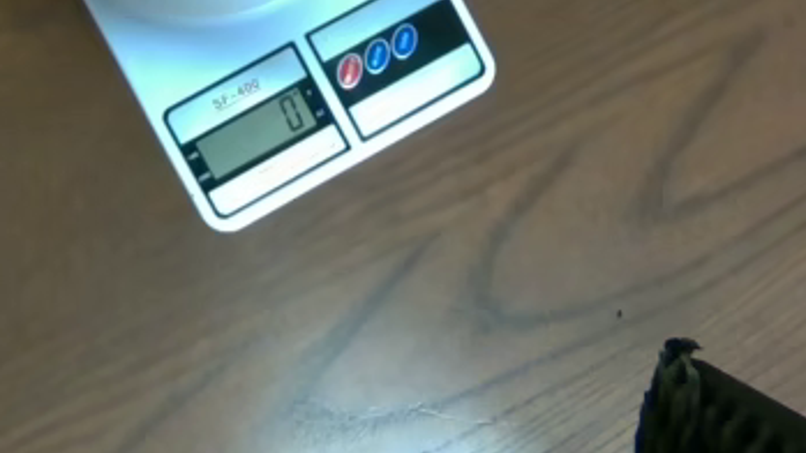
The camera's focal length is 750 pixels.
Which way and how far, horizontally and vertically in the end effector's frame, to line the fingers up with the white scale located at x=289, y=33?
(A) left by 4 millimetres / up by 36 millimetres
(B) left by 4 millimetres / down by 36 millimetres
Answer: B
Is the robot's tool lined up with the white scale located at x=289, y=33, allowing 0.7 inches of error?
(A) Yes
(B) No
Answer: B
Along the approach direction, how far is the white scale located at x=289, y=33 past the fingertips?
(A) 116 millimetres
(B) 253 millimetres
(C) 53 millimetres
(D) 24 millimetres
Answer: B
